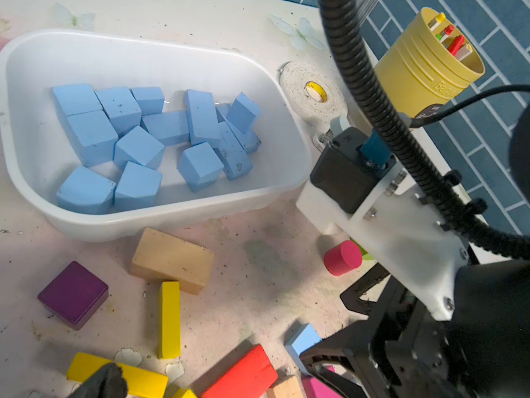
1. left/right + up/down from the tool axis to the tape roll
(A) 8.1 centimetres left; 2.7 centimetres up (B) 8.1 centimetres right; 2.7 centimetres up (C) 8.1 centimetres right; 2.7 centimetres down (D) 8.1 centimetres left; 2.7 centimetres down
B
2. Give me the fingertip distance to the white tray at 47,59.
(A) 27.0 centimetres (B) 13.1 centimetres (C) 6.4 centimetres (D) 55.3 centimetres
A
3. Where along the depth axis is the tape roll, counting from the camera?
(A) 46.2 centimetres (B) 26.9 centimetres
A
4. How far apart sideways are the gripper tips and the purple cube at 76,292, and in what direction?
(A) 12.3 centimetres right (B) 12.3 centimetres left
B
5. How far left/right, up/down and in/out from the fingertips is the yellow cup?
(A) 20.9 centimetres left; 5.6 centimetres up; 34.4 centimetres forward (B) 20.9 centimetres left; 5.6 centimetres down; 34.4 centimetres forward (C) 20.9 centimetres right; 5.6 centimetres up; 34.4 centimetres forward (D) 20.9 centimetres right; 5.6 centimetres down; 34.4 centimetres forward
C
6. Along the approach axis only, how far from the fingertips to the wooden brick at 167,259?
(A) 11.8 centimetres (B) 6.7 centimetres
A
7. Looking down the gripper's axis, how far ahead of the tips is the purple cube at 76,292?
(A) 8.2 centimetres (B) 4.9 centimetres
A
8. What direction, left or right, puts the gripper in line with the wooden brick at 167,259?
(A) right (B) left
B
